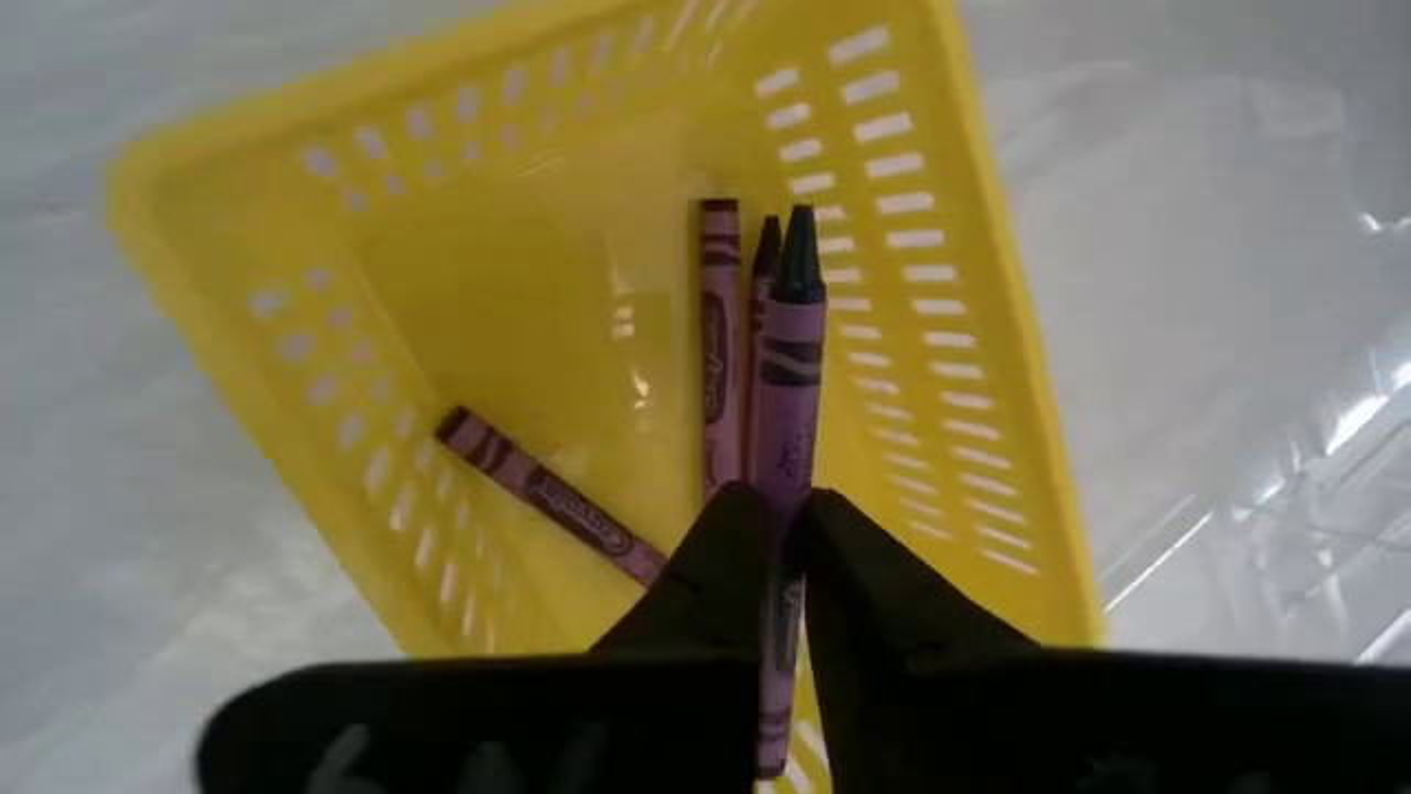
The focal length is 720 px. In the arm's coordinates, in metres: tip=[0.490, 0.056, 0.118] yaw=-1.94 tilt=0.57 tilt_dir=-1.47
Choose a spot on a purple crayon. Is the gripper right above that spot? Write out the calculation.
Purple crayon: pixel (790, 353)
Spot straight below the gripper: (621, 456)
Error right in the picture ≈ -0.006 m (as if seen from straight overhead; perspective puts the point's pixel right of the landing spot)
Error up in the picture ≈ 0.027 m
Picture right, in the arm's axes = (cos(yaw), sin(yaw)) = (cos(-1.94), sin(-1.94)) = (-0.361, -0.933)
Picture up, in the arm's axes = (-sin(yaw), cos(yaw)) = (0.933, -0.361)
Move = error right * picture right + error up * picture up = -0.006 * (-0.361, -0.933) + 0.027 * (0.933, -0.361) = (0.027, -0.004) m
Goal = tip + move = (0.490, 0.056) + (0.027, -0.004) = (0.517, 0.052) m
Distance to move = sqrt(0.027^2 + (-0.004)^2) = 0.027 m
Lined up (within 0.02 m)? 0.027 >= 0.02, so no
